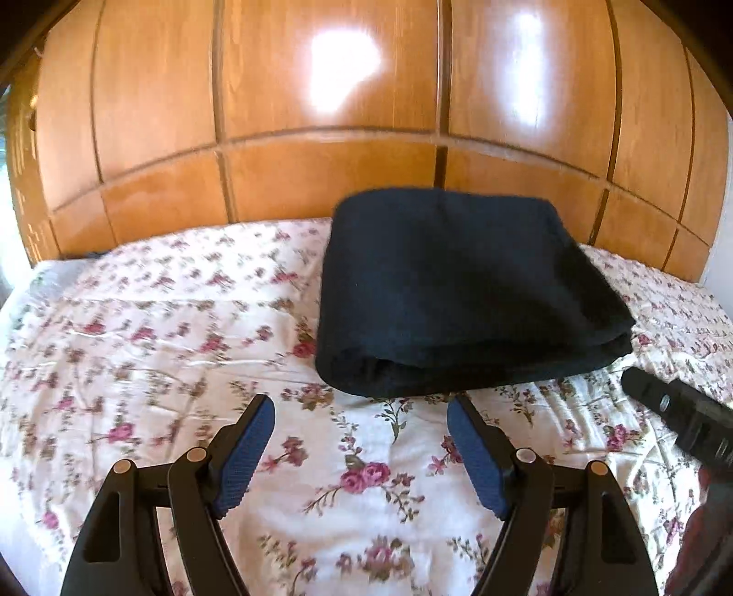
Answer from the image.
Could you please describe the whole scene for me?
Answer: A piece of dark fabric lies on a surface covered with a white cloth printed with pink flowers. Behind it are glossy orange-brown wooden panels reflecting bright light. Two gripper fingers with blue-grey pads reach in from the bottom, and another dark device is partly visible at the right edge.
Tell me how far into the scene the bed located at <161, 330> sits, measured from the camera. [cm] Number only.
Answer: 24
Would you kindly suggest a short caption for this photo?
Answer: Gripper facing dark cloth on floral bedding
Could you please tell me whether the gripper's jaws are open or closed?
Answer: The gripper's jaws are open, with nothing held between them.
